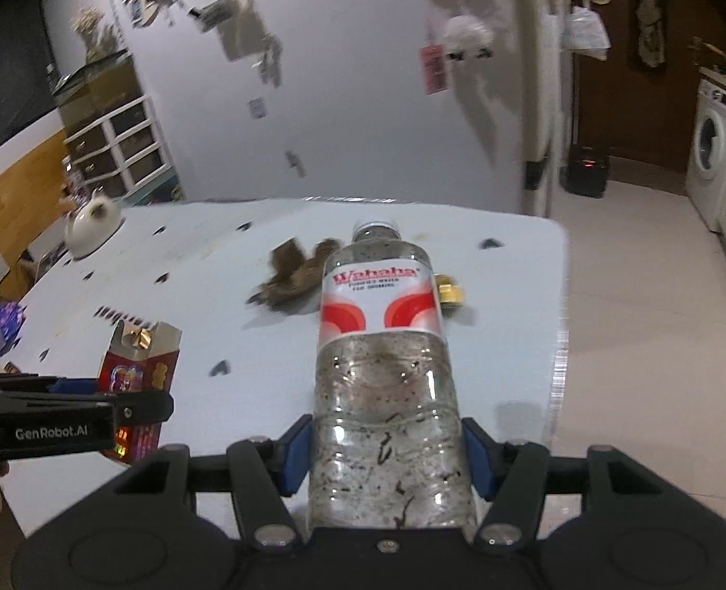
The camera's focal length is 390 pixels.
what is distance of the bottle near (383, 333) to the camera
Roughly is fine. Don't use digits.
five inches
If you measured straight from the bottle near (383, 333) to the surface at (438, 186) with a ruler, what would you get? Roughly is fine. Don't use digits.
thirty-two inches
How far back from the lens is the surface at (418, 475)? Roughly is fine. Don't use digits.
four inches
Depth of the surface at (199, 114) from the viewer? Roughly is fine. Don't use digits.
forty inches
